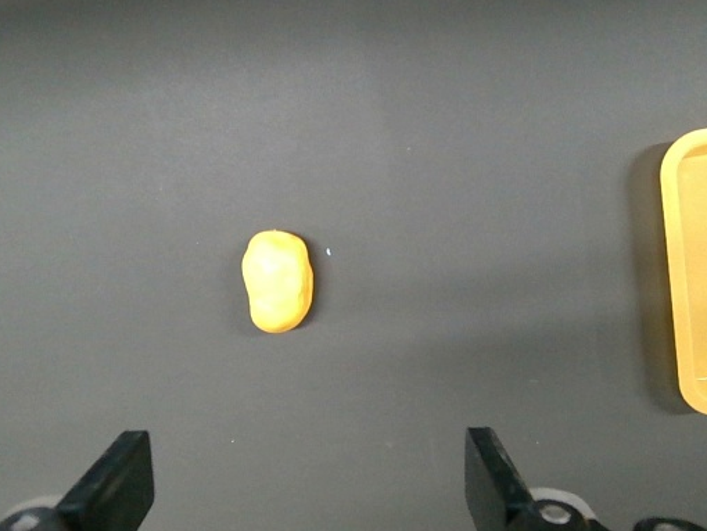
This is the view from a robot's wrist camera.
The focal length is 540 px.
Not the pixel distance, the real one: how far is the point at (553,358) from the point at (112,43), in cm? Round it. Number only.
52
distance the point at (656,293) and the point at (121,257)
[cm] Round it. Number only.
52
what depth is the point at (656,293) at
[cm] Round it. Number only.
52
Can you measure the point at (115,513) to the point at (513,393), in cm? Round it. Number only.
47
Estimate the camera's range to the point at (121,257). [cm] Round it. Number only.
52
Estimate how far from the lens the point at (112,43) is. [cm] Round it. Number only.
49
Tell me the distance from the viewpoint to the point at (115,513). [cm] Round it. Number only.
13
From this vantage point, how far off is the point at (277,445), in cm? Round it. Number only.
55
